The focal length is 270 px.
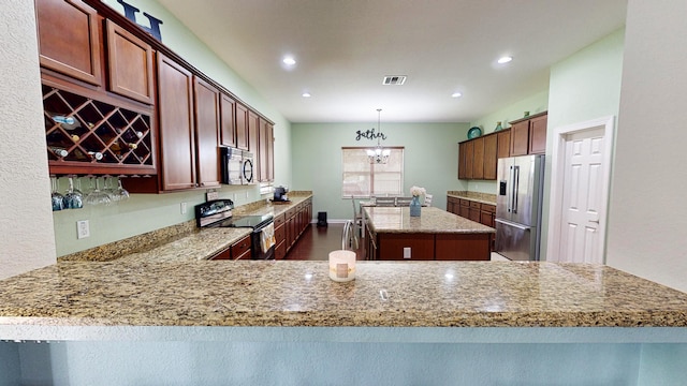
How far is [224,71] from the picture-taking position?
3.63m

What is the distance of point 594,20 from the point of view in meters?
2.60

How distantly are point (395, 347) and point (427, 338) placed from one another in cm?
20

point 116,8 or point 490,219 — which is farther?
point 490,219

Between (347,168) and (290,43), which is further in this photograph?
(347,168)

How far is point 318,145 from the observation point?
25.1ft

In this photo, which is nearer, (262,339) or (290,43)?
(262,339)

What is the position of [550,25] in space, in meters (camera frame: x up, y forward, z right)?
(1.64, 2.67, 2.01)

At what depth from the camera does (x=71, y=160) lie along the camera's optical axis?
4.49 ft

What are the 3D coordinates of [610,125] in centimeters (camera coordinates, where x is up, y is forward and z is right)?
(71, 289, 281)

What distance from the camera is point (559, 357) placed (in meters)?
0.85

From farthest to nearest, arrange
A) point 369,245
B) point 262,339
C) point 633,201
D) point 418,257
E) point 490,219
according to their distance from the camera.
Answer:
point 490,219 > point 369,245 > point 418,257 > point 633,201 > point 262,339

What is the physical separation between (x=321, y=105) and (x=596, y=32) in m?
4.20

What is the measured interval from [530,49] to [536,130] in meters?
1.51

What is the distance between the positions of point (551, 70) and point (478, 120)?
347cm

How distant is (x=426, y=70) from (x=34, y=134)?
3915mm

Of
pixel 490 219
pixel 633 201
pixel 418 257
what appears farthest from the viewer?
pixel 490 219

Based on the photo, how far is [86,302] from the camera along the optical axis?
0.70 metres

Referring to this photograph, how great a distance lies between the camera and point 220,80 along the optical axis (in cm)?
350

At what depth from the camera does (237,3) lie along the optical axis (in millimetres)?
2342

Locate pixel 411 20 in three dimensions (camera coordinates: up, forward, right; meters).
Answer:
(1.63, 2.59, 0.64)

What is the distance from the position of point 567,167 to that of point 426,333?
4027 millimetres

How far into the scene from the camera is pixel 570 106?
3436 mm
